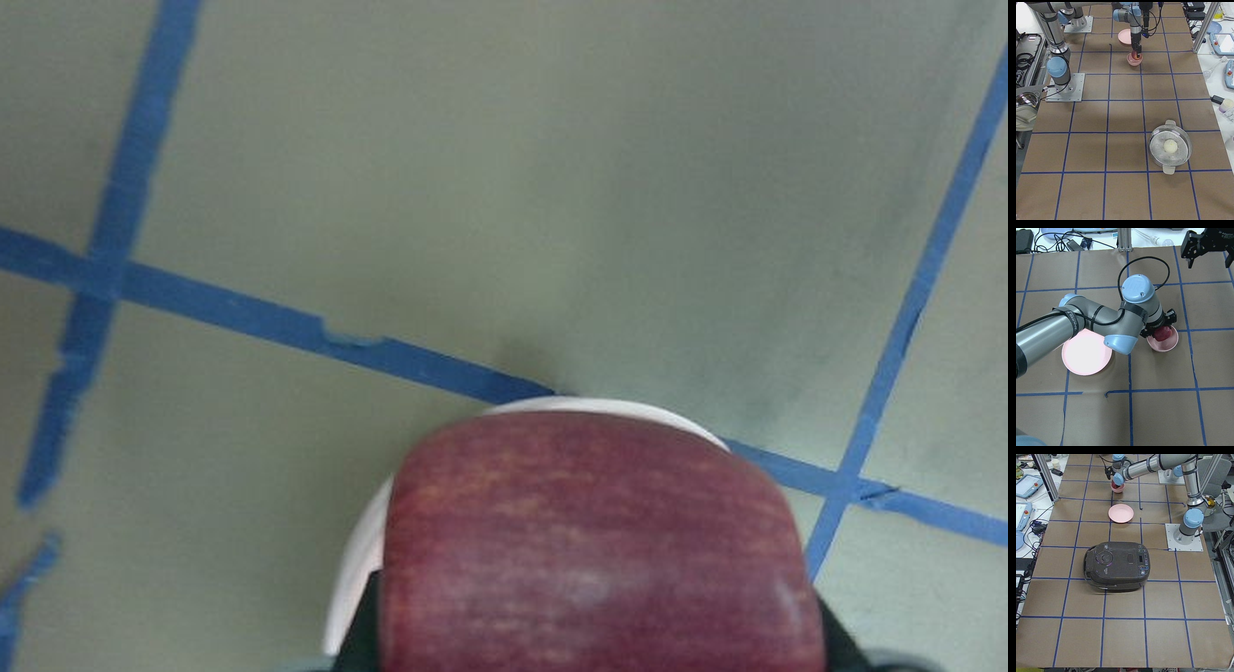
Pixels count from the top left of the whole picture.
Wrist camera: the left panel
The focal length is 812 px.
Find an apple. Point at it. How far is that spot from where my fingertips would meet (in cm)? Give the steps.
Where the fingertips would meet: pixel (582, 610), depth ≈ 15.9 cm
Apple: pixel (603, 607), depth ≈ 11.4 cm
Ahead = object depth - fingertip depth = 11.4 - 15.9 = -4.5 cm
Right of the fingertips ≈ 0.0 cm
Down from the fingertips ≈ -1.1 cm
Straight-line distance = √(ahead² + right² + down²) = √((-4.5)² + 0.0² + (-1.1)²) = 4.6 cm
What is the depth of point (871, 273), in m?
0.273
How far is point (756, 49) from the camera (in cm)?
24.1
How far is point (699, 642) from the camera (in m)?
0.115
